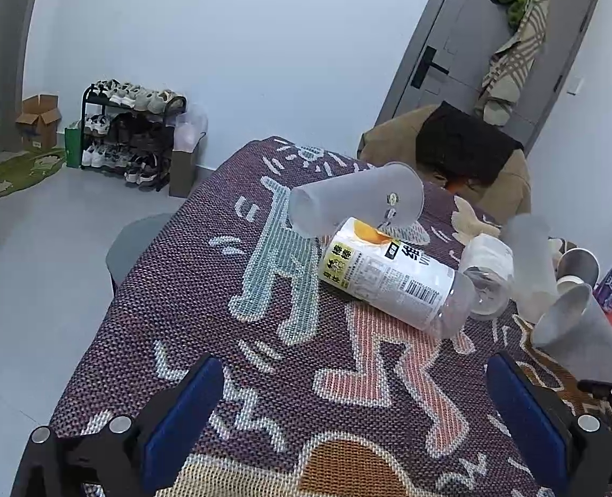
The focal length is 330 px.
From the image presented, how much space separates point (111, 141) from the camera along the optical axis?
159.3cm

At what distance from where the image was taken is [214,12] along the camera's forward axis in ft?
4.437

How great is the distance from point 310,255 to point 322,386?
5.81 inches

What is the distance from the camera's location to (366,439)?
0.184m

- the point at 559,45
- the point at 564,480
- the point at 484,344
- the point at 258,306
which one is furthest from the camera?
the point at 559,45

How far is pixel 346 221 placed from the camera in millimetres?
279

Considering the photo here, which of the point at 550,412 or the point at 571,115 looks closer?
the point at 550,412

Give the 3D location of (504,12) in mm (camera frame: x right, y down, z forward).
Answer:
(963, -1265, 1142)

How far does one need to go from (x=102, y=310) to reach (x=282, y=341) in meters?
1.111

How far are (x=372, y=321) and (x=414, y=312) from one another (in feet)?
0.132

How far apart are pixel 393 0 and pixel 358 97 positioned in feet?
1.875

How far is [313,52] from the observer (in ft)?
4.760

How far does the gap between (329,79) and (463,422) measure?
1.651 meters

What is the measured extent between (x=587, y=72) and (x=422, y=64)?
0.934 meters

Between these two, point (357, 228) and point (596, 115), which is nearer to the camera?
point (357, 228)

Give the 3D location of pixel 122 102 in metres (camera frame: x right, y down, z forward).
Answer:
(-1.001, -0.773, 1.427)

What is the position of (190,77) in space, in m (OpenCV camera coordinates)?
(-0.666, -0.936, 1.562)

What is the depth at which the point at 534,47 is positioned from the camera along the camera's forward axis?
111.7 cm

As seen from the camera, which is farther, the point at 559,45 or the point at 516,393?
the point at 559,45

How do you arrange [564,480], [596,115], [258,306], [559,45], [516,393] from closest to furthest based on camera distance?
[564,480], [516,393], [258,306], [596,115], [559,45]

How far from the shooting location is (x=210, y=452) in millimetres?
152

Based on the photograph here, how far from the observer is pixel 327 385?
21.4 centimetres

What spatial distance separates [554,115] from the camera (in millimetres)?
1339
